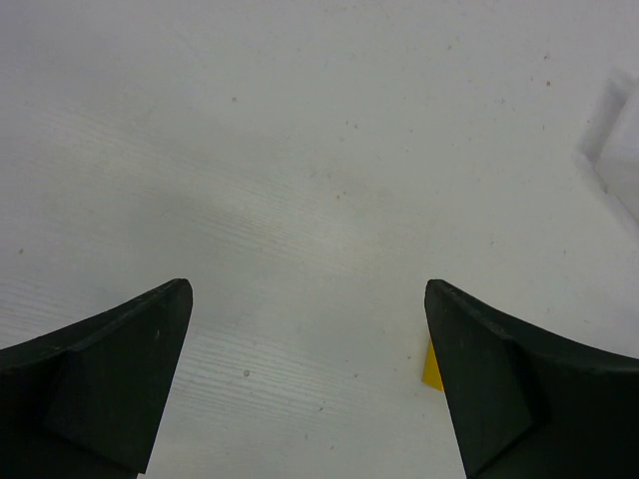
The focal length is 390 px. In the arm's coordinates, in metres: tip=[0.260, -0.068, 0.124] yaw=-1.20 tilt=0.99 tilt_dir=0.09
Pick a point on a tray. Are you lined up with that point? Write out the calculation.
Tray: at (614, 131)
Where the gripper would land if lowered vertically: (239, 294)
Gap right in the image ≈ 0.387 m
Gap up in the image ≈ 0.166 m
Image right, in the arm's axes = (cos(yaw), sin(yaw)) = (cos(-1.20), sin(-1.20)) = (0.362, -0.932)
Image up, in the arm's axes = (-sin(yaw), cos(yaw)) = (0.932, 0.362)
Move = gap right · image right + gap up · image up = 0.387 · (0.362, -0.932) + 0.166 · (0.932, 0.362) = (0.295, -0.301) m
Goal = tip + move = (0.260, -0.068) + (0.295, -0.301) = (0.555, -0.369) m
Distance to move = √(0.295² + (-0.301)²) = 0.421 m
Lined up (within 0.02 m)? 0.421 ≥ 0.02, so no
